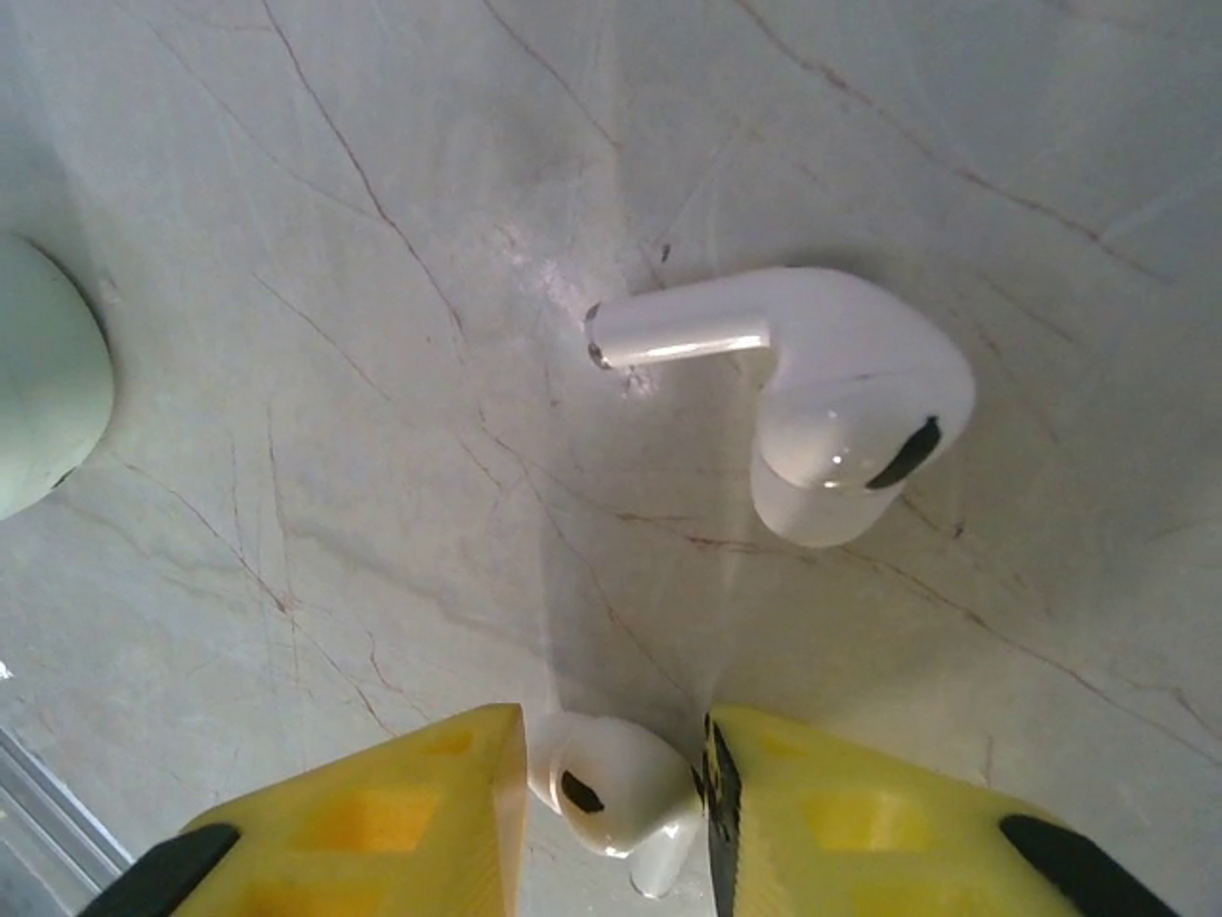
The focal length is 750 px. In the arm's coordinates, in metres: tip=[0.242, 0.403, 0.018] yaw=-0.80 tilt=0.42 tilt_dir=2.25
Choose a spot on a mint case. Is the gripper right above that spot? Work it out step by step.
Mint case: pixel (42, 381)
Where the gripper would land: (614, 744)
Gap right in the image ≈ -0.085 m
Gap up in the image ≈ 0.039 m
Image right, in the arm's axes = (cos(yaw), sin(yaw)) = (cos(-0.80), sin(-0.80)) = (0.697, -0.717)
Image up, in the arm's axes = (-sin(yaw), cos(yaw)) = (0.717, 0.697)
Move = gap right · image right + gap up · image up = -0.085 · (0.697, -0.717) + 0.039 · (0.717, 0.697) = (-0.031, 0.088) m
Goal = tip + move = (0.242, 0.403) + (-0.031, 0.088) = (0.211, 0.491) m
Length of the move = √((-0.031)² + 0.088²) = 0.093 m
Lined up (within 0.02 m)? 0.093 ≥ 0.02, so no
